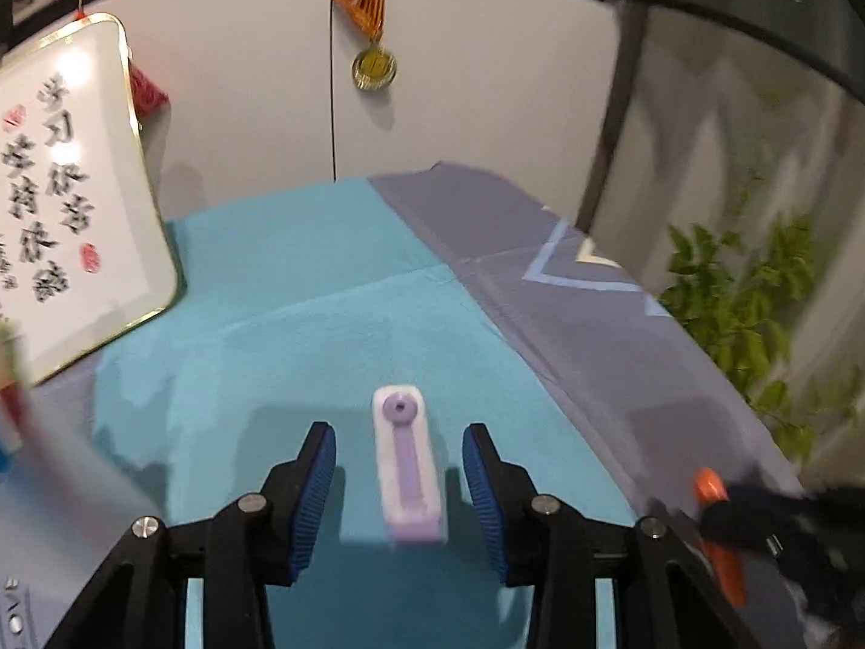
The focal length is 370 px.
1. If I crop a thin strip at a time from the left side, which of the white framed sign at column 94, row 243 or the small white correction tape at column 403, row 451 stays in the picture longer?
A. the white framed sign
B. the small white correction tape
B
2. Shifting my gaze from the white framed sign at column 94, row 243 to the medal at column 373, row 68 in this shot, do my eyes move right or left?
A. right
B. left
A
3. In 'the medal at column 373, row 68 is ___ the camera than the small white correction tape at column 403, row 451', which phrase, farther from or closer to, would make the sentence wrong?
A. closer to
B. farther from
A
